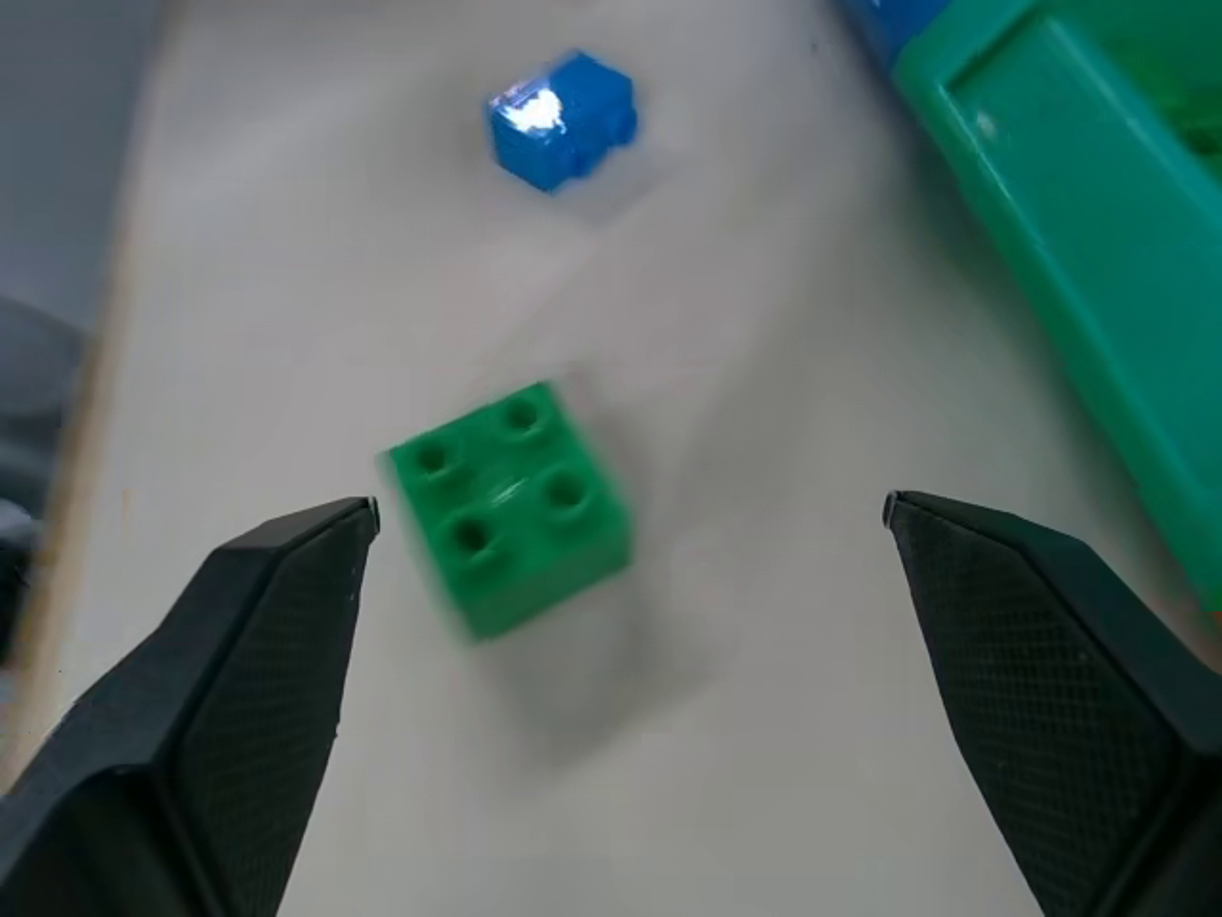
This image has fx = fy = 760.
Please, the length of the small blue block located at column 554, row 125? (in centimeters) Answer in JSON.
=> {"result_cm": 4}
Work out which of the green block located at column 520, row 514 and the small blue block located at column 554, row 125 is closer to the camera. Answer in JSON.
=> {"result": "green block"}
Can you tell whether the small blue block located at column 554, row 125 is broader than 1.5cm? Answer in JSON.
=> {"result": true}
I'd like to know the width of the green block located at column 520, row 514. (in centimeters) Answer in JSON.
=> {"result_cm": 3}
